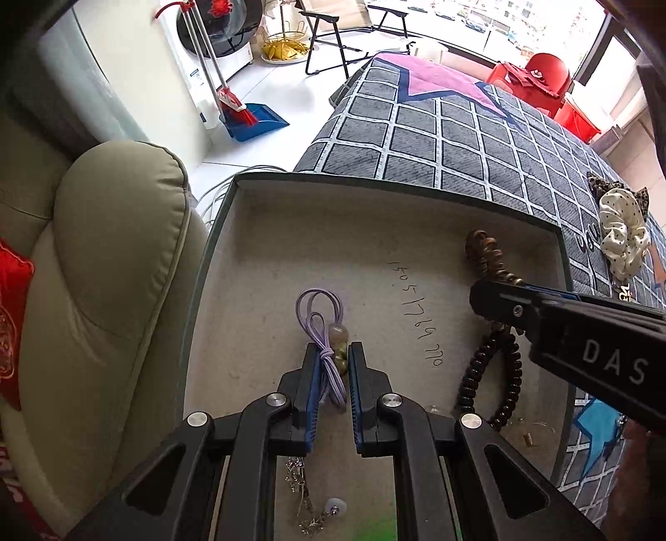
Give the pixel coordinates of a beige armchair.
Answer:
(104, 271)

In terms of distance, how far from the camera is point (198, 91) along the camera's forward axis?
0.714 metres

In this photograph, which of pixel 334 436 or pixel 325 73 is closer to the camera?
pixel 334 436

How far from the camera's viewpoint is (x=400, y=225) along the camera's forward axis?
144 millimetres

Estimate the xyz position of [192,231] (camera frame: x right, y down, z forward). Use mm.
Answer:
(-201, -74, 316)

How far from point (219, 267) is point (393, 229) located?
0.327 feet

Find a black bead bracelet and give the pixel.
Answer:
[499,374]

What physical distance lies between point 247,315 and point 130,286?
228 mm

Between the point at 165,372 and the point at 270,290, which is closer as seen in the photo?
the point at 270,290

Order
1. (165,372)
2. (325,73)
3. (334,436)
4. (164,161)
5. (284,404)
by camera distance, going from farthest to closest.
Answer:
(325,73) → (165,372) → (164,161) → (334,436) → (284,404)

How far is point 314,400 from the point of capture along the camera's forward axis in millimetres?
82

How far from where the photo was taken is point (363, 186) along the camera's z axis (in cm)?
12.9

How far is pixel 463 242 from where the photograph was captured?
0.474 ft

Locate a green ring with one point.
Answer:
(374, 529)

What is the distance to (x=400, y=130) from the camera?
18.6 cm

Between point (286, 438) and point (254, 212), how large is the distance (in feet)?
0.401

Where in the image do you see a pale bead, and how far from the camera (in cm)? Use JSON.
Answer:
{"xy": [339, 335], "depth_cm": 12.4}

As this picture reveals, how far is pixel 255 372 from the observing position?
4.98 inches

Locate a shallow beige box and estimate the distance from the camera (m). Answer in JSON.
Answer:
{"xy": [354, 217], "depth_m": 0.144}

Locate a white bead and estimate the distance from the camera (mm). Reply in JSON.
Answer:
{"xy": [337, 504], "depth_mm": 103}

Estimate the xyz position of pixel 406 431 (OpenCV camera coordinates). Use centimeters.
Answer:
(2.0, 4.2, 6.2)

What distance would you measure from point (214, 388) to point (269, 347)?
4.0 cm

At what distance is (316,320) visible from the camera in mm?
134
